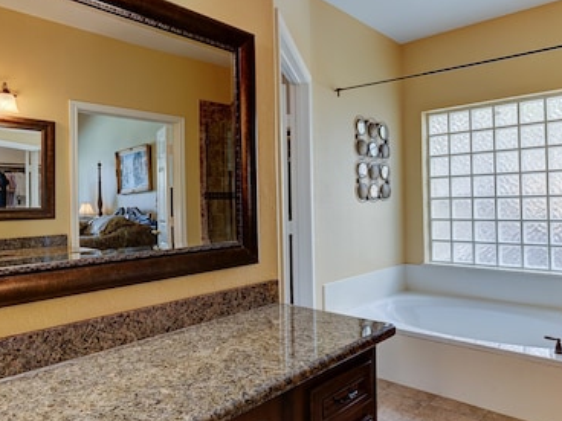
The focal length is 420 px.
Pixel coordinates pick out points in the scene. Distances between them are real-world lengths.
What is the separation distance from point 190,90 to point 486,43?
2850 millimetres

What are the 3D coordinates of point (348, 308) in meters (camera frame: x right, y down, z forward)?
(0.54, 0.76, 3.25)

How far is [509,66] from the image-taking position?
10.3 feet

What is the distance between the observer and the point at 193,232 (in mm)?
1441

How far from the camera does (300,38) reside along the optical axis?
2446 mm

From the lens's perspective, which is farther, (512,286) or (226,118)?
(512,286)

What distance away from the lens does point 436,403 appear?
2.46 meters

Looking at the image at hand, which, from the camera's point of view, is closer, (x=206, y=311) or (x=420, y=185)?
(x=206, y=311)

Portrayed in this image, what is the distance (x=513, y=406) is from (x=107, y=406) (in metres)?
2.23

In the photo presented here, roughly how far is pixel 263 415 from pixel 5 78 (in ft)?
3.32

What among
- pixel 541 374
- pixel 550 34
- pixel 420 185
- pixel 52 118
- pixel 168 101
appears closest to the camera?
pixel 52 118

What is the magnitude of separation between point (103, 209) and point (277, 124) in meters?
0.76

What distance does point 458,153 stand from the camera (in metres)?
3.52

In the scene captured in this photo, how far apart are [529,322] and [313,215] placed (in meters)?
1.77

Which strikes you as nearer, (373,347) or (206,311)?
(373,347)

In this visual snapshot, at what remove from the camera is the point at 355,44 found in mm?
3324

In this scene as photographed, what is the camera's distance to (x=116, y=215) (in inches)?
51.0

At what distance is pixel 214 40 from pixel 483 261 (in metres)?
2.93

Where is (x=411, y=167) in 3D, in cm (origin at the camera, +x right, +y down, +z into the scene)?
(124, -41, 381)

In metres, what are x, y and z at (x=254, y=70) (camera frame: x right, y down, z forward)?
(-0.09, -0.53, 1.60)

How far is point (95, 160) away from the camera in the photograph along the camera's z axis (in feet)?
4.13

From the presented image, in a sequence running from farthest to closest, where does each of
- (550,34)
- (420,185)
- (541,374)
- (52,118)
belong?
(420,185)
(550,34)
(541,374)
(52,118)

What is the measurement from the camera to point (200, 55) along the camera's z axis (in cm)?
146
